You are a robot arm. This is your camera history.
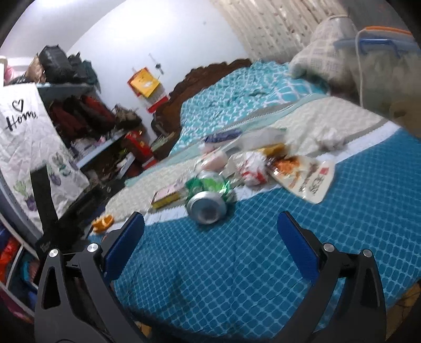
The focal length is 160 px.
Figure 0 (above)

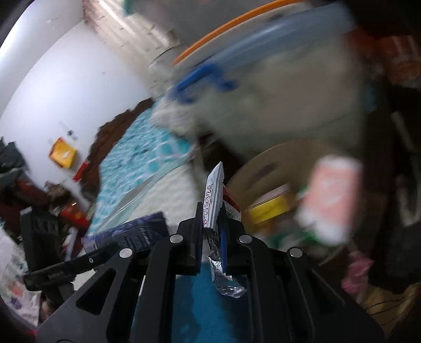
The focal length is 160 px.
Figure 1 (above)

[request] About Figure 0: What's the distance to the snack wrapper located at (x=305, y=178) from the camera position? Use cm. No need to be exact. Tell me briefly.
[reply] 23 centimetres, roughly.
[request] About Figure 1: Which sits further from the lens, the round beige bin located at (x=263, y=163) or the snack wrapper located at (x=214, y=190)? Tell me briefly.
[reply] The round beige bin is farther.
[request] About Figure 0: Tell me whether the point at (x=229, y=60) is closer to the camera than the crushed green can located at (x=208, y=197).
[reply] No.
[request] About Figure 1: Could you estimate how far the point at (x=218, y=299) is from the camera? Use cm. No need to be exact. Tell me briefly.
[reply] Looks like 14 centimetres.
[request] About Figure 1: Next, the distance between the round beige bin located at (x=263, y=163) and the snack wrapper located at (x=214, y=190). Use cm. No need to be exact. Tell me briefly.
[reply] 20 centimetres
